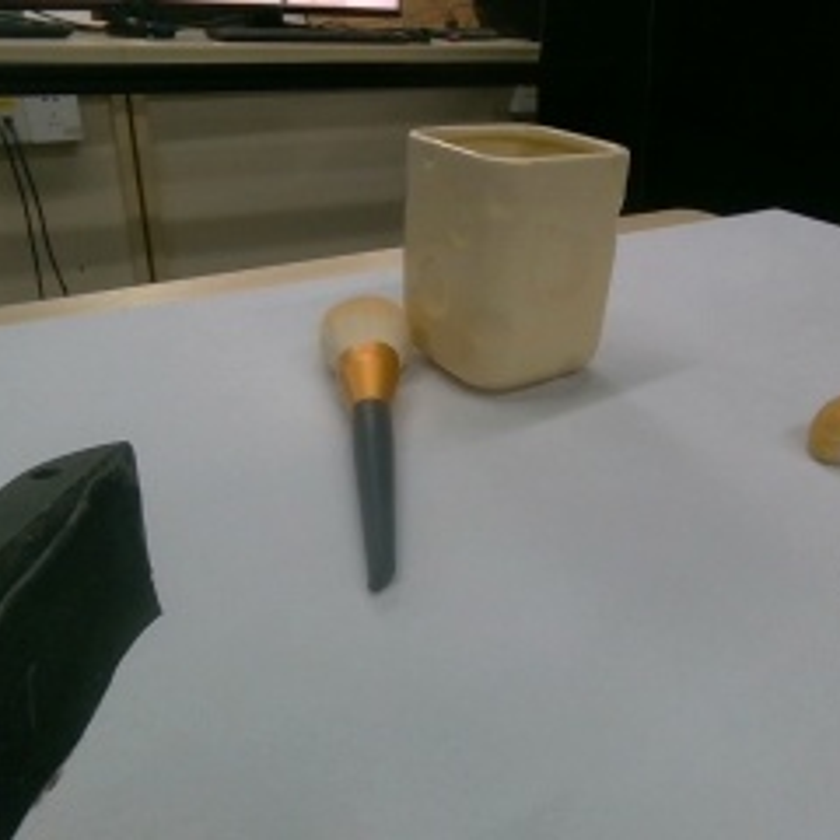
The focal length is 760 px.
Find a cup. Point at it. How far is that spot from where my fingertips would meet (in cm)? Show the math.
Where the fingertips would meet: pixel (496, 464), depth ≈ 11.2 cm
Cup: pixel (512, 183), depth ≈ 30.4 cm
Ahead = object depth − fingertip depth = 30.4 − 11.2 = 19.2 cm
Right of the fingertips ≈ 2.5 cm
Down from the fingertips ≈ -10.1 cm
Straight-line distance = √(ahead² + right² + down²) = √(19.2² + 2.5² + (-10.1)²) = 21.8 cm
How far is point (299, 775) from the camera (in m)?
0.181
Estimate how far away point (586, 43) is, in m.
1.241
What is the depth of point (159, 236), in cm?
149.1
